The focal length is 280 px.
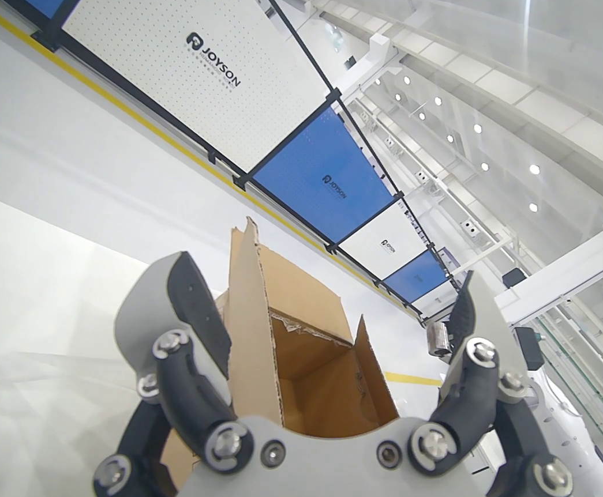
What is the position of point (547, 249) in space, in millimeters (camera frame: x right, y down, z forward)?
(6353, 18, 6345)

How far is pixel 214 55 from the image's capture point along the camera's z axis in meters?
1.870

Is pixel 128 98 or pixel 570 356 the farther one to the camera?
pixel 570 356

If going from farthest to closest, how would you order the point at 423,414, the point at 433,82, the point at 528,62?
the point at 433,82, the point at 528,62, the point at 423,414

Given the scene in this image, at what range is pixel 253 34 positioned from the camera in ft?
5.977

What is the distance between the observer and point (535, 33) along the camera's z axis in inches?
204.46

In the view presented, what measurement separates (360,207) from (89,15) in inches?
99.52

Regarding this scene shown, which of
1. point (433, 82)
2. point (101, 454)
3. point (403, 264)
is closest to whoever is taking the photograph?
point (101, 454)

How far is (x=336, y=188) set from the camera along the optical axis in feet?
9.220

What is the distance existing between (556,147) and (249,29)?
778.0 centimetres

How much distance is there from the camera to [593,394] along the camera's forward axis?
18.731 ft

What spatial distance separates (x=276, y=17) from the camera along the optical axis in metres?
1.972

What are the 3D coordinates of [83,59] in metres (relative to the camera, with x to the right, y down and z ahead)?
(-1.328, -1.152, 1.750)

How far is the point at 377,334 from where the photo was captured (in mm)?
3030

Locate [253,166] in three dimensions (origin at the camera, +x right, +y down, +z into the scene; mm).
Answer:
(-410, -715, 2474)

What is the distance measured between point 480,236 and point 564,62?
4243mm

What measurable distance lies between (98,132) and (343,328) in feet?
5.632

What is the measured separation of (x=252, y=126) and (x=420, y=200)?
6.614 meters

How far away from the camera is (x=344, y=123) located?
7.870ft

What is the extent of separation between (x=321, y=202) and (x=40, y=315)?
2678mm

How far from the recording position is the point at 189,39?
1.786 meters

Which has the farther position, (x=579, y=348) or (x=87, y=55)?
(x=579, y=348)

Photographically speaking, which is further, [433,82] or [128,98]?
[433,82]
